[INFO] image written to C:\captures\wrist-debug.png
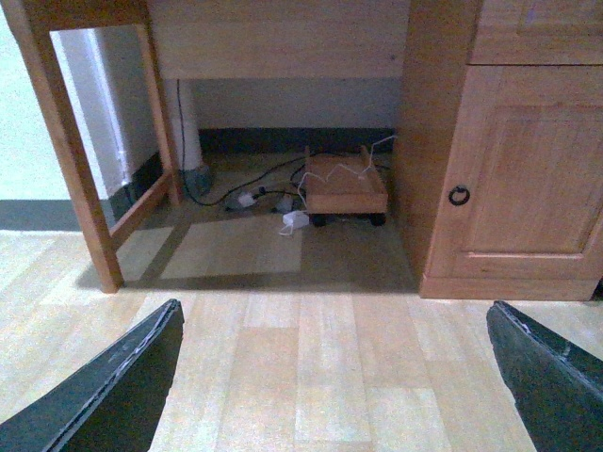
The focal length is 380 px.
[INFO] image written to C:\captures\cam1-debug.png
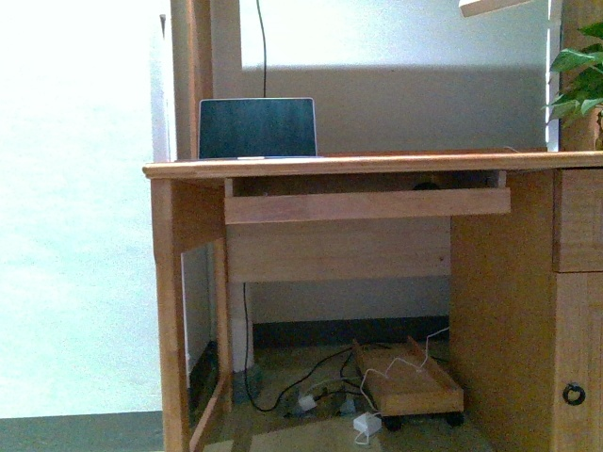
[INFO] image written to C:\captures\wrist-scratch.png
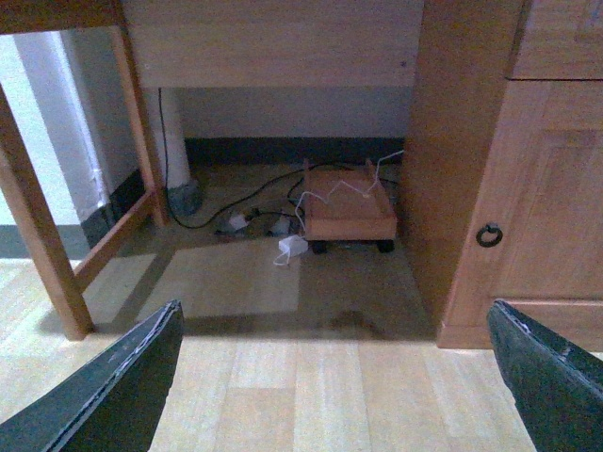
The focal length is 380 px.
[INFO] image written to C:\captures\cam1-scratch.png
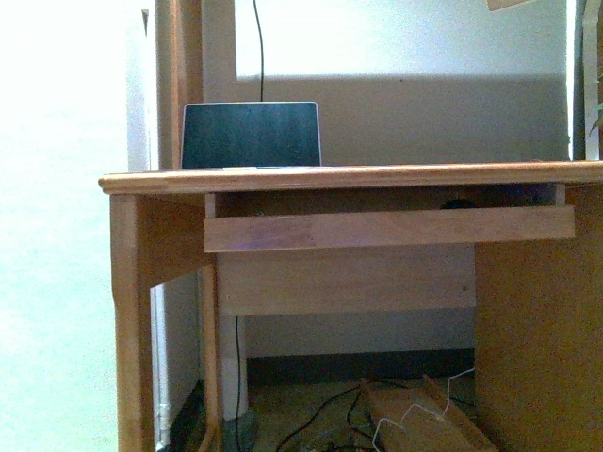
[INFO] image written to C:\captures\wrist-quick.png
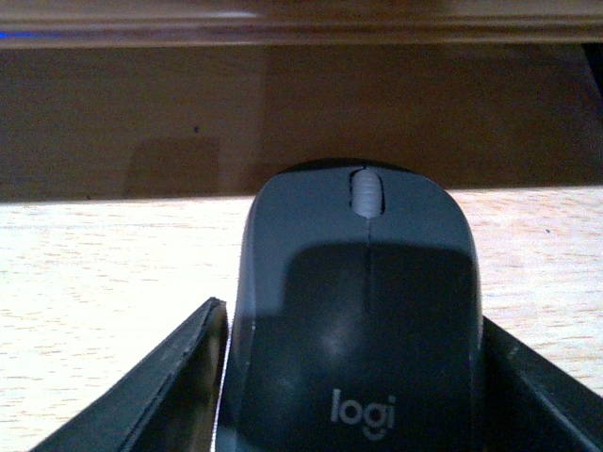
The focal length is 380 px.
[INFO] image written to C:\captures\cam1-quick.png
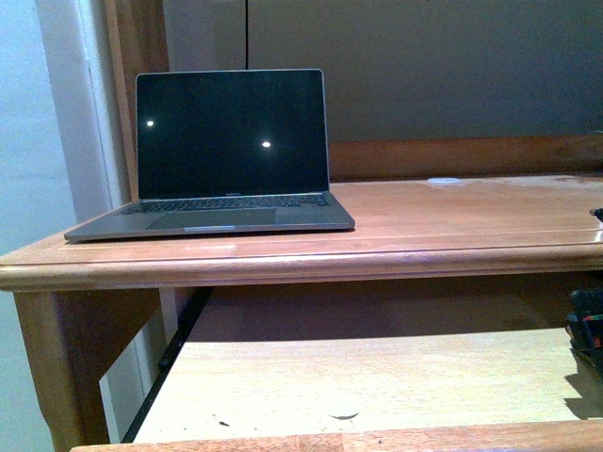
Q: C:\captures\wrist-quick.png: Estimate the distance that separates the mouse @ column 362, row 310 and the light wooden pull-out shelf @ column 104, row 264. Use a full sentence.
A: The 3D distance between the mouse @ column 362, row 310 and the light wooden pull-out shelf @ column 104, row 264 comes to 7.8 centimetres.
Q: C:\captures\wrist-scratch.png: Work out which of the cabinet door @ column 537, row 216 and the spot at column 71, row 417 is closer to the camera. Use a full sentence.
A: The nearer to the camera, of the cabinet door @ column 537, row 216 and the spot at column 71, row 417, is the spot at column 71, row 417.
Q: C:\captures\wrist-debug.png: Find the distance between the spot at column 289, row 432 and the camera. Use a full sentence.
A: The camera sees the spot at column 289, row 432 at a depth of 62.9 centimetres.
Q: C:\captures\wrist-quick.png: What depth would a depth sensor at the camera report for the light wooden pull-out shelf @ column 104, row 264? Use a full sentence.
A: The light wooden pull-out shelf @ column 104, row 264 is at a depth of 11.1 centimetres.
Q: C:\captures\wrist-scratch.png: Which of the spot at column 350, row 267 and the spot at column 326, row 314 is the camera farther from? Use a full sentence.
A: Of the spot at column 350, row 267 and the spot at column 326, row 314, the one with the larger depth is the spot at column 350, row 267.
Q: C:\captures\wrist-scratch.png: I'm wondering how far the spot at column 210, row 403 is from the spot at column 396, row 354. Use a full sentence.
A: The distance of the spot at column 396, row 354 from the spot at column 210, row 403 is about 37.1 centimetres.
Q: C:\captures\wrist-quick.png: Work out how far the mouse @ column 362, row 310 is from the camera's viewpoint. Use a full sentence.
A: Measured from the camera, the mouse @ column 362, row 310 is 8.0 centimetres away.
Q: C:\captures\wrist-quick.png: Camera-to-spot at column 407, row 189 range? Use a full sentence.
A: The range from the camera to the spot at column 407, row 189 is 9.7 centimetres.
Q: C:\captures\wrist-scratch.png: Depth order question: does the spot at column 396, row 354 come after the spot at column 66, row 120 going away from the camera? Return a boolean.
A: False
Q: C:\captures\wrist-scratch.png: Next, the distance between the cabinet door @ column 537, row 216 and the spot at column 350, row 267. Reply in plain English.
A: Straight-line distance, the cabinet door @ column 537, row 216 to the spot at column 350, row 267: 48.7 centimetres.
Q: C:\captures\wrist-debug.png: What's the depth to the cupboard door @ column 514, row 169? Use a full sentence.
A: The photo places the cupboard door @ column 514, row 169 at a depth of 73.4 centimetres.
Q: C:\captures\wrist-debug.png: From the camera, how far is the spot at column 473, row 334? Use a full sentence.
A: The distance between the camera and the spot at column 473, row 334 comes out to 80.3 centimetres.
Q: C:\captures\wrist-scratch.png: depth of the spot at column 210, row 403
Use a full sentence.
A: Looking through the camera, the spot at column 210, row 403 is about 67.3 centimetres away.
